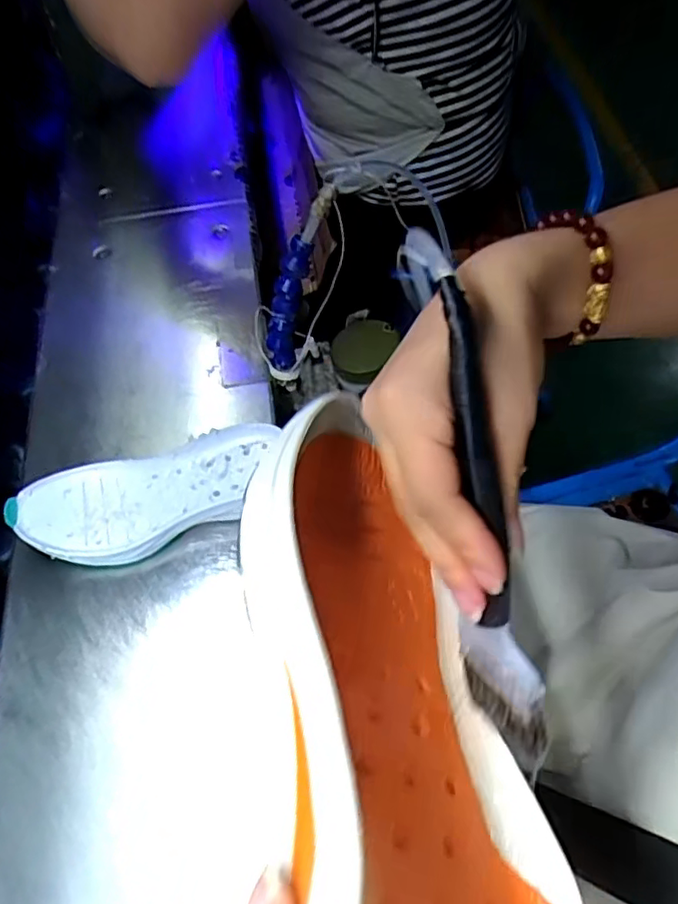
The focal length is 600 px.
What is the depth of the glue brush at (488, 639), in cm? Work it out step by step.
Edge pixels: (416, 229), (524, 773)
True size parallel to the image plane ≈ 19.5 cm
Apparent size = sqrt((524 - 416)^2 + (773 - 229)^2) = 555 px
Depth = focal length * true size / apparent size = 600 * 19.5 / 555 = 21.1 cm
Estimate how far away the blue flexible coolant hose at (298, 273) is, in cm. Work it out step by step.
Edge pixels: (324, 183), (281, 374)
True size parallel to the image plane ≈ 15.8 cm
Apparent size = sqrt((324 - 281)^2 + (374 - 183)^2) = 196 px
Depth = focal length * true size / apparent size = 600 * 15.8 / 196 = 48.4 cm
